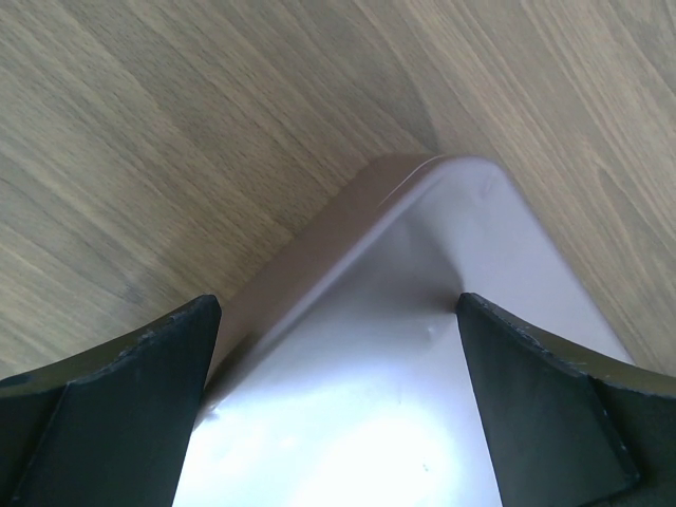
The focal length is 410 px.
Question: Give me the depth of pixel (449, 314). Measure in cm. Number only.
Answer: 15.6

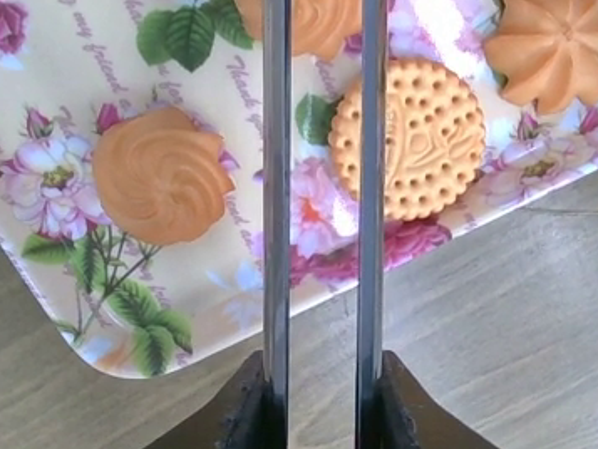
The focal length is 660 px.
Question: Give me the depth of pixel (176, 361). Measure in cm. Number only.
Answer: 21.1

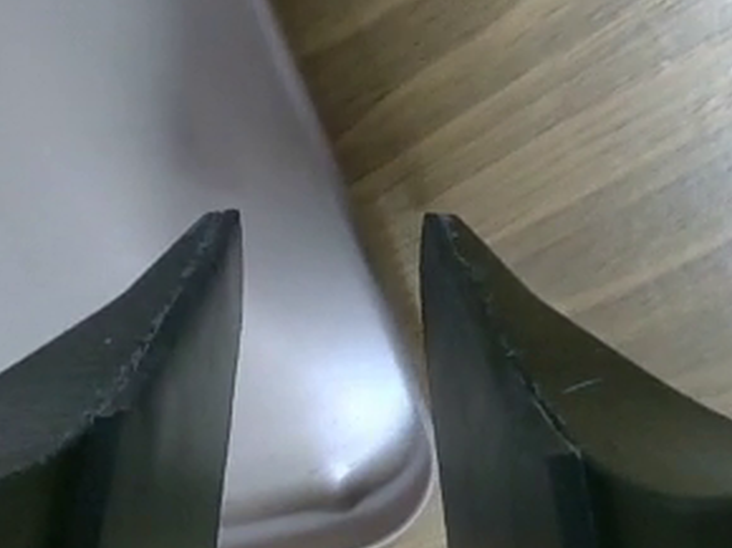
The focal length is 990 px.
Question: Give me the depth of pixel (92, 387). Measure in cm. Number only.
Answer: 8.6

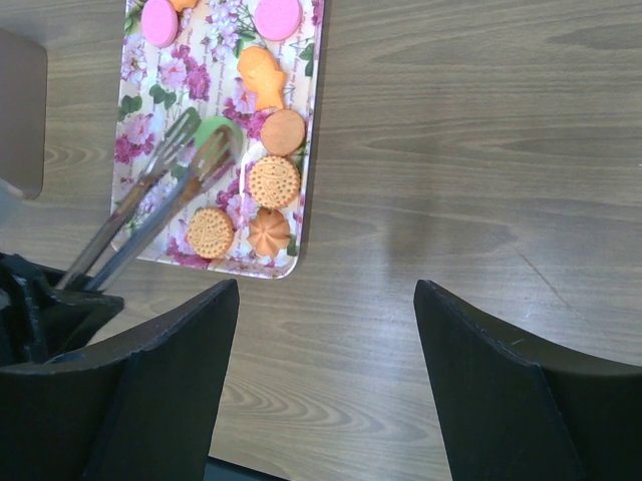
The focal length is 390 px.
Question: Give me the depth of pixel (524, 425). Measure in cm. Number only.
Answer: 6.7

